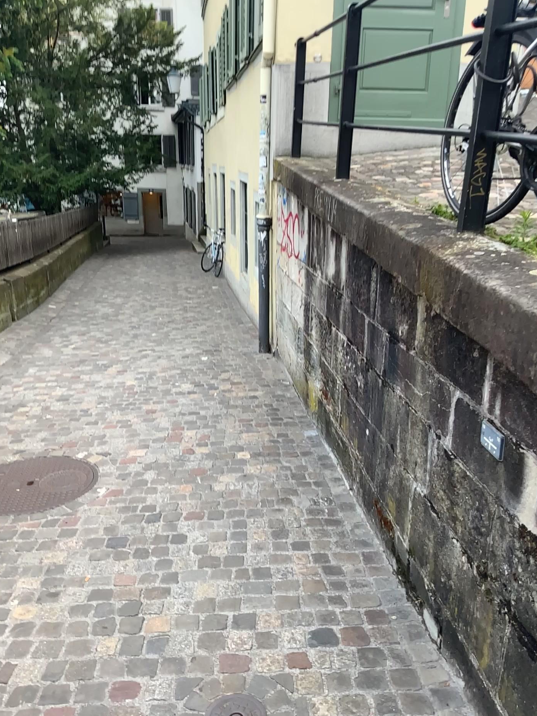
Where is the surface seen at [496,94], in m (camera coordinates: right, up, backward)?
(0.75, 0.87, -2.01)

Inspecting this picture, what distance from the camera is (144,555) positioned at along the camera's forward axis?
2.73 meters

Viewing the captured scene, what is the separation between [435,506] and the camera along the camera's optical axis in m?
2.15

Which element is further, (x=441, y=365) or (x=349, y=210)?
(x=349, y=210)

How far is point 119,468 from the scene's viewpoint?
3616 mm

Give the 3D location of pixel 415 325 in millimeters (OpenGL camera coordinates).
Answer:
(542, 122, -2254)

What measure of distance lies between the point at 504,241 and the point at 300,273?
2.44 m

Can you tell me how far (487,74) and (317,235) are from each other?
2.00 meters

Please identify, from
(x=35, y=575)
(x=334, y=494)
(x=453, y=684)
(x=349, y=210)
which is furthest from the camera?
(x=334, y=494)

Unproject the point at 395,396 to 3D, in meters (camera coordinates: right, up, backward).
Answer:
(0.53, -0.16, -2.55)

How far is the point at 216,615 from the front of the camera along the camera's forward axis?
7.65 feet

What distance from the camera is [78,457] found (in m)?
3.81

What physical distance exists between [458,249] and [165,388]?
3441mm

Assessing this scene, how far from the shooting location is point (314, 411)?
169 inches

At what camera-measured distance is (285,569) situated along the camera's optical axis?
261cm

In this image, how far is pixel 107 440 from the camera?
403 centimetres

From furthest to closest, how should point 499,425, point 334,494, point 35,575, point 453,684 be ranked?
1. point 334,494
2. point 35,575
3. point 453,684
4. point 499,425

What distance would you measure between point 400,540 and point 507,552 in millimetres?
857

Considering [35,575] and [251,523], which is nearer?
[35,575]

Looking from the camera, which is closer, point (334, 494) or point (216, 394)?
point (334, 494)

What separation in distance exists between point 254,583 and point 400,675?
0.72m

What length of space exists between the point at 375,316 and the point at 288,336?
2.21 m

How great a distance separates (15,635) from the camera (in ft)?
7.33
